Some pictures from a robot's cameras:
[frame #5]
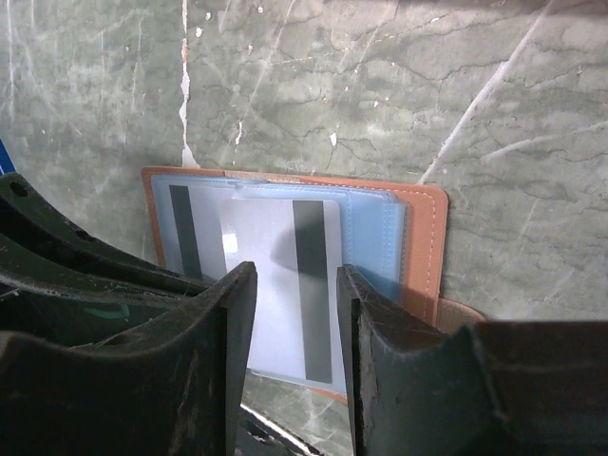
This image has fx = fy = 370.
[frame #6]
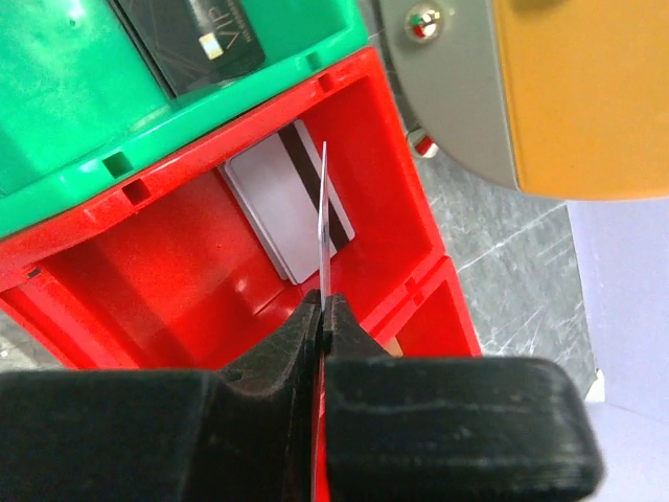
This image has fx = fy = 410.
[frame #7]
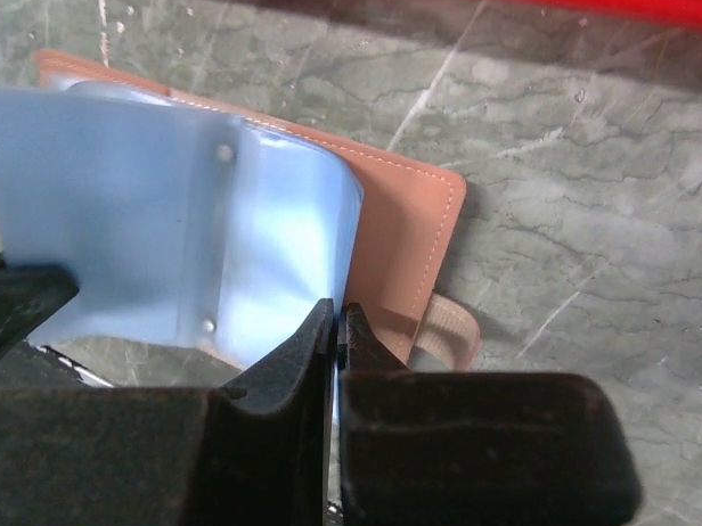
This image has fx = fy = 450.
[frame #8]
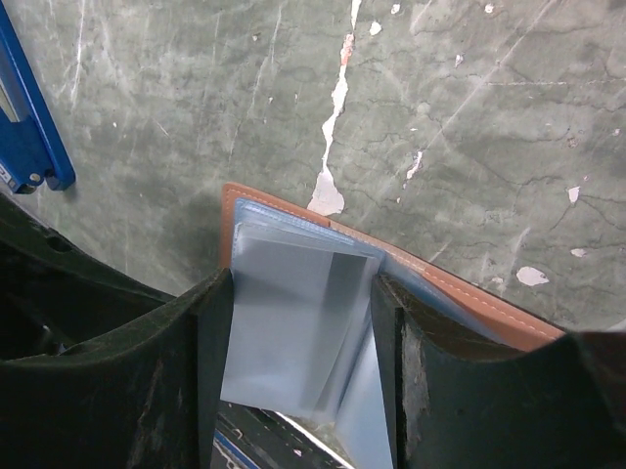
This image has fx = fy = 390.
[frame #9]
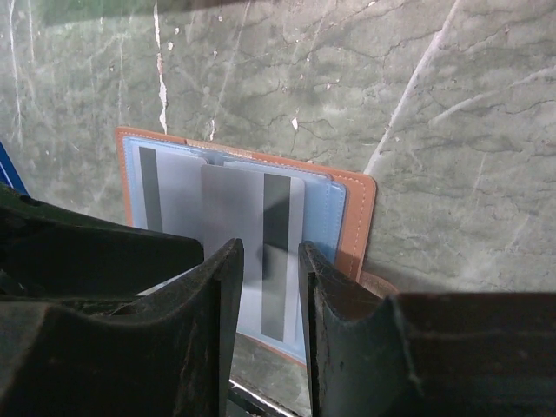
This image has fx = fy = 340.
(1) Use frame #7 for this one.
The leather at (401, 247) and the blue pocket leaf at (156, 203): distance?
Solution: 8 centimeters
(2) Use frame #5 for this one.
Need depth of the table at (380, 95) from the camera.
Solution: 13 centimeters
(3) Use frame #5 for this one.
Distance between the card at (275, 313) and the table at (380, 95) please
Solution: 11 centimeters
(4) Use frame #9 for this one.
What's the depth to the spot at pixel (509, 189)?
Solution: 11 centimeters
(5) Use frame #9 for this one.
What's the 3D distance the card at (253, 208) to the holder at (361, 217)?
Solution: 5 centimeters
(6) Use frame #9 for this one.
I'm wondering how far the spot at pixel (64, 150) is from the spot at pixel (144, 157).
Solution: 11 centimeters
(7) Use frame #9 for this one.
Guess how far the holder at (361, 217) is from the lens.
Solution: 14 centimeters
